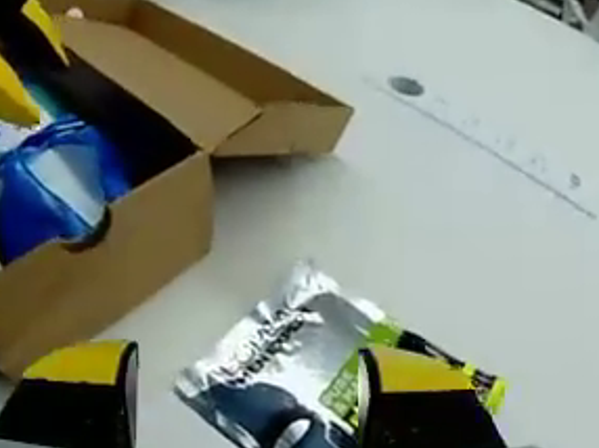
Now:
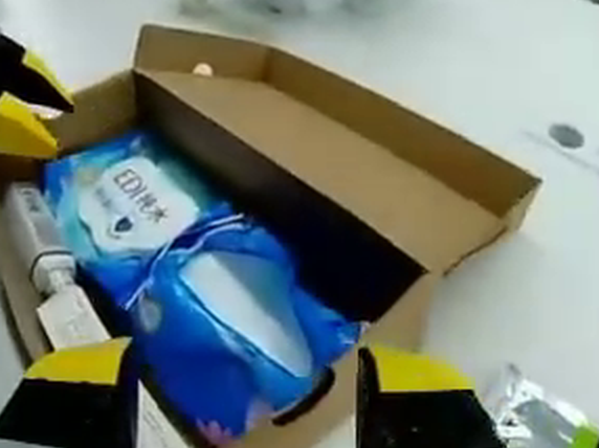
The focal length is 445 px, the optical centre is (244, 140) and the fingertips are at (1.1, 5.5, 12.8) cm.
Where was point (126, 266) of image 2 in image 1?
out of view
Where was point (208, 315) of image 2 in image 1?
[38, 184]
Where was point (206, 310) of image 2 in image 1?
[37, 182]
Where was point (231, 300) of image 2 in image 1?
[60, 179]
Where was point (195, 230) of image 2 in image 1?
[44, 132]
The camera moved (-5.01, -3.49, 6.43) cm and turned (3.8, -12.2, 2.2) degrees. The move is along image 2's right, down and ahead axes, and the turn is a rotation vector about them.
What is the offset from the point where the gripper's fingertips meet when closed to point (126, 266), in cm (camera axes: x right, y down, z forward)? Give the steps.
Same point in image 1: out of view, so can't triangulate
Estimated depth ≈ 25.7 cm
Right of the camera ≈ -7.2 cm
Down from the camera ≈ 7.7 cm
Offset = (right, down, depth) - fingertips = (-7.2, 7.7, 25.7) - (1.1, 5.5, 12.8) = (-8.3, 2.2, 12.9) cm
Between the fingers? no
